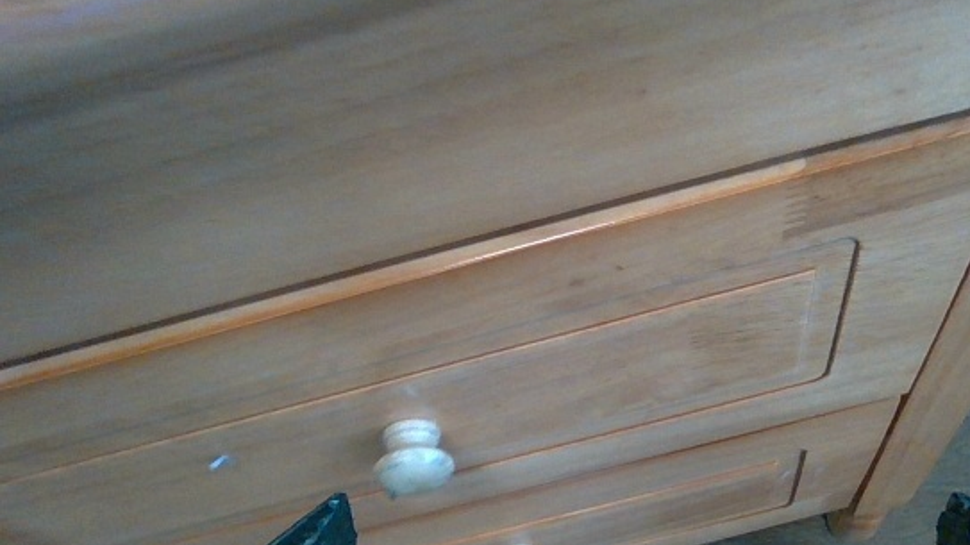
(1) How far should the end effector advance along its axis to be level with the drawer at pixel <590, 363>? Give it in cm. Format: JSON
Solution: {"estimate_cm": 11.2}
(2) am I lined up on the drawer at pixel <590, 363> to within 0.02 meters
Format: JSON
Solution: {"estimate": false}
